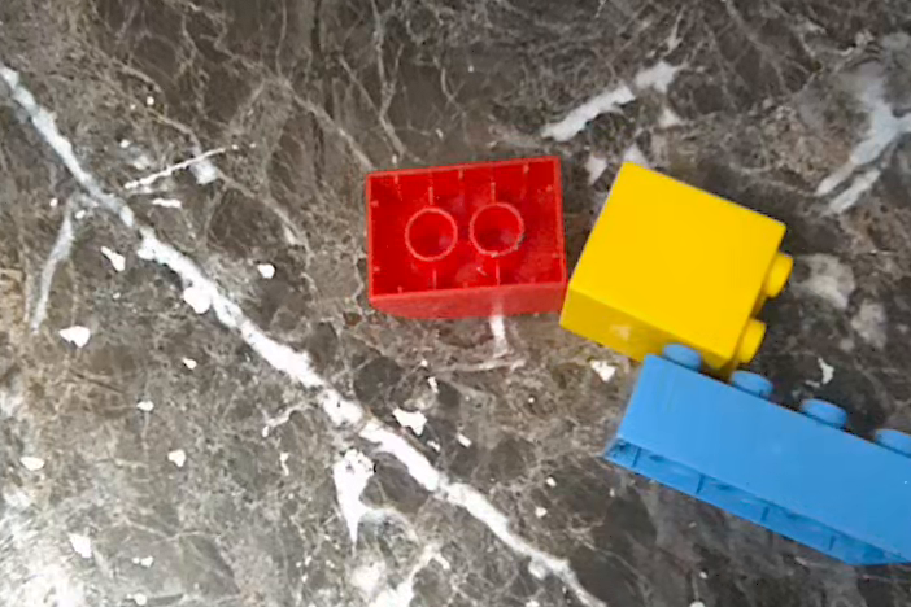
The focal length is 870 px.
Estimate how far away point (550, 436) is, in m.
0.224
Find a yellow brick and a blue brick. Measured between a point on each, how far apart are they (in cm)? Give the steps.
Yellow brick: pixel (676, 276), depth ≈ 19.6 cm
Blue brick: pixel (832, 487), depth ≈ 18.3 cm
Gap across the image ≈ 5.1 cm
Depth gap = 19.6 - 18.3 = 1.3 cm
Total distance = √(gap across the image² + depth gap²) = √(5.1² + 1.3²) = 5.3 cm
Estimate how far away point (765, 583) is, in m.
0.211
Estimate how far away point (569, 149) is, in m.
0.238
